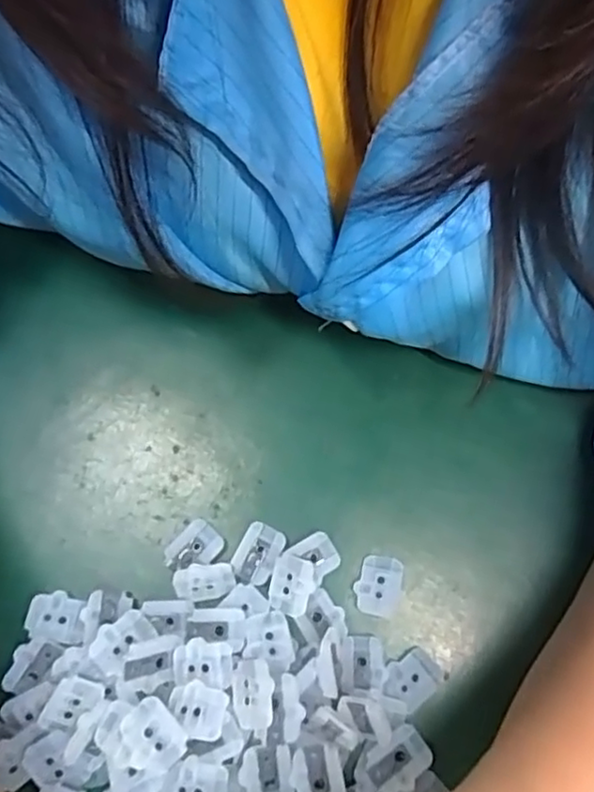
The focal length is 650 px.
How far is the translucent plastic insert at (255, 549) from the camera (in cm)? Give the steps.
Edge pixels: (271, 527), (242, 583)
True size: about 2.4 cm
Size in pixels = sqrt((271 - 242)^2 + (583 - 527)^2) = 63 px
Depth = focal length * true size / size in pixels = 650 * 2.4 / 63 = 24.8 cm
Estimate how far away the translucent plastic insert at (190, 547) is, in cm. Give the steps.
Edge pixels: (170, 569), (212, 526)
True size: about 2.3 cm
Size in pixels = sqrt((212 - 170)^2 + (569 - 526)^2) = 60 px
Depth = focal length * true size / size in pixels = 650 * 2.3 / 60 = 24.9 cm
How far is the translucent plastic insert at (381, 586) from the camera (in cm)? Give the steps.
Edge pixels: (377, 555), (378, 617)
True size: about 2.4 cm
Size in pixels = sqrt((378 - 377)^2 + (617 - 555)^2) = 62 px
Depth = focal length * true size / size in pixels = 650 * 2.4 / 62 = 25.2 cm
